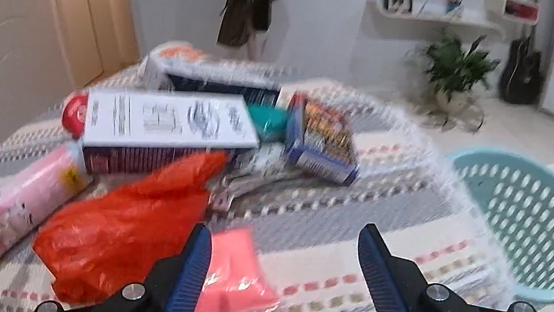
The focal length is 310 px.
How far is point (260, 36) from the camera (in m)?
1.683
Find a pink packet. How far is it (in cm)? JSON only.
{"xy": [233, 272], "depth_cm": 16.3}
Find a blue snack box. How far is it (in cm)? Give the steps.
Pixel: (321, 141)
Edge pixels: (287, 126), (356, 155)
Size in pixels = √((356 - 287)² + (155 - 126)²) = 75 px
Real size ≈ 6.2 cm
Depth = focal length · real size / size in pixels = 310 · 6.2 / 75 = 25.6 cm
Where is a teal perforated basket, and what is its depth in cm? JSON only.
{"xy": [536, 227], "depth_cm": 37.4}
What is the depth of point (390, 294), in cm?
8.0
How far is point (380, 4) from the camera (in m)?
1.589
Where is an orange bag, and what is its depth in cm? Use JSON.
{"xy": [122, 227], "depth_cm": 14.6}
